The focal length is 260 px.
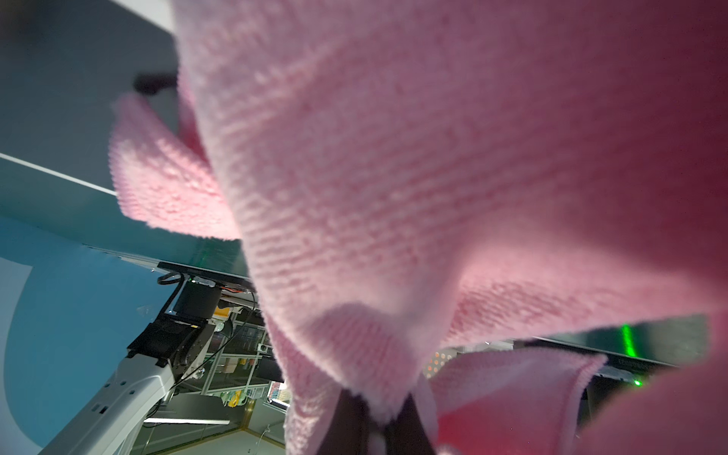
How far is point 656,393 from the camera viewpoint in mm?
110

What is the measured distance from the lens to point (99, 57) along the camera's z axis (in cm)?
6.5

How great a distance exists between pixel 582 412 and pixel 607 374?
1.79 inches

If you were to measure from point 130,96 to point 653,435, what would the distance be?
0.239 m

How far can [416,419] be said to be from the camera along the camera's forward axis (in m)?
0.068

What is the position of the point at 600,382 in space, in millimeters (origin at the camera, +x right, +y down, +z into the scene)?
(253, 158, 269)

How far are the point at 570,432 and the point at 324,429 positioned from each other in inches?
4.36

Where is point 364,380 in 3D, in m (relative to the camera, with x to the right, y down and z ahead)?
(0.001, 0.043, 0.075)

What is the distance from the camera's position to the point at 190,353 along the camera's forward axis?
1.357 feet

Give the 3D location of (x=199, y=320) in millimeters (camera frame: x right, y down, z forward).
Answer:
(-284, 160, 448)

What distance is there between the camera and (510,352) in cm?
12.0

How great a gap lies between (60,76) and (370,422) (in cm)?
12.8

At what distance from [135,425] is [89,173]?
39.5cm

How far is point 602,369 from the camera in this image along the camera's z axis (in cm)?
26.6

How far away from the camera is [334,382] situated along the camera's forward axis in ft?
0.273

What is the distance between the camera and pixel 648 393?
11.5 cm

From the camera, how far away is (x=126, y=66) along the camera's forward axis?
2.57 inches
